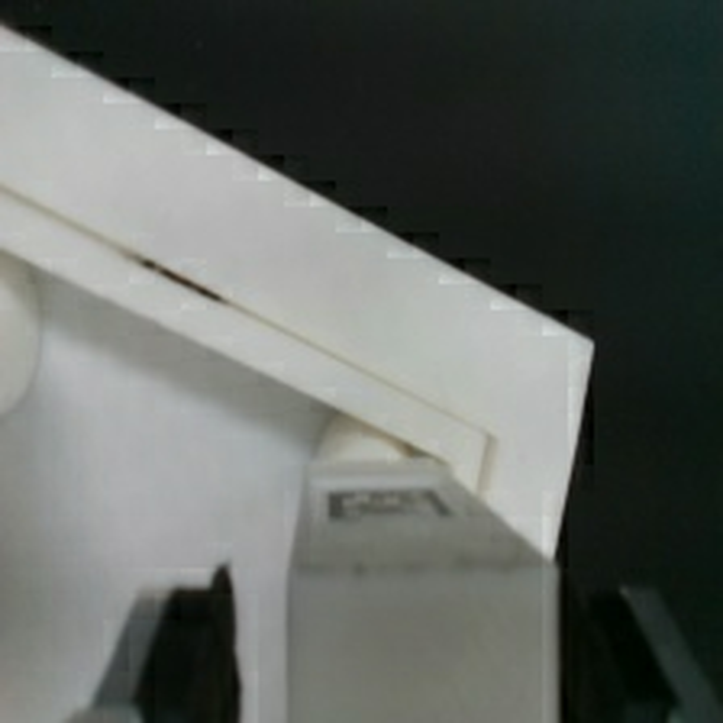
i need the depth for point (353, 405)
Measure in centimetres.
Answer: It's about 13.2 centimetres away.
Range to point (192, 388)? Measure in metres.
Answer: 0.155 metres.
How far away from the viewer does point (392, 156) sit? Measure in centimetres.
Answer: Estimated at 15.2 centimetres.
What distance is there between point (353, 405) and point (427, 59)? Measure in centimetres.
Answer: Around 6.3 centimetres, point to point.
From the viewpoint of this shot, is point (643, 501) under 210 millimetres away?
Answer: yes
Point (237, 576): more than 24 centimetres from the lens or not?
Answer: no
